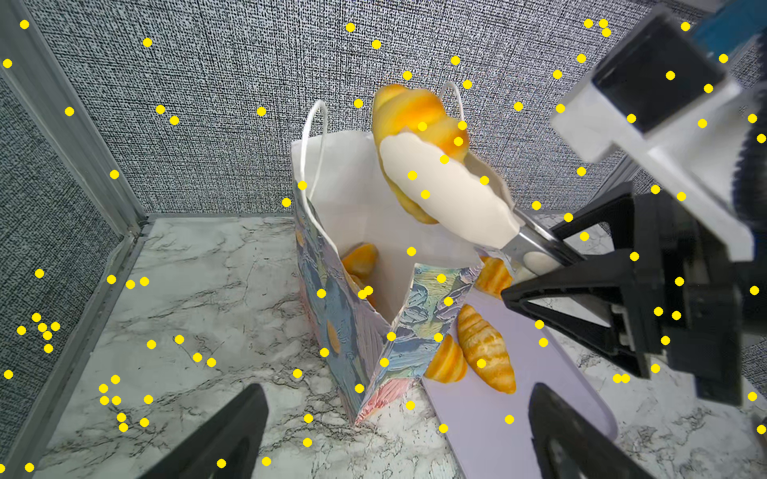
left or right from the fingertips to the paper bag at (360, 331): Left
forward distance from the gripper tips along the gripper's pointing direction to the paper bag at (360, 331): 11.1 centimetres
